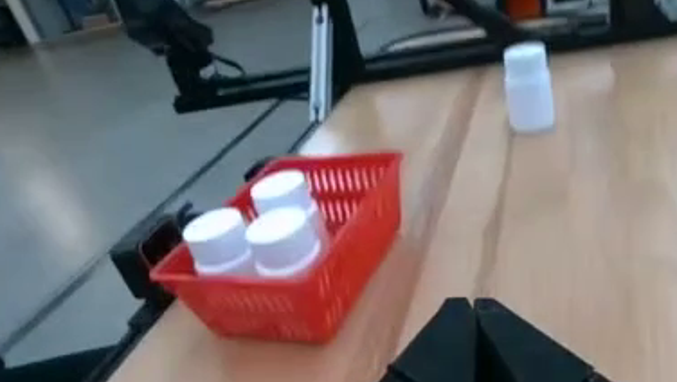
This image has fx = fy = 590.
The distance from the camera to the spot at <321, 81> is 727 mm.
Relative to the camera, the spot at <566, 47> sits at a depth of 676 mm.
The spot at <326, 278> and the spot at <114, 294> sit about 2057 mm from each other.
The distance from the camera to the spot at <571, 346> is 281 mm.
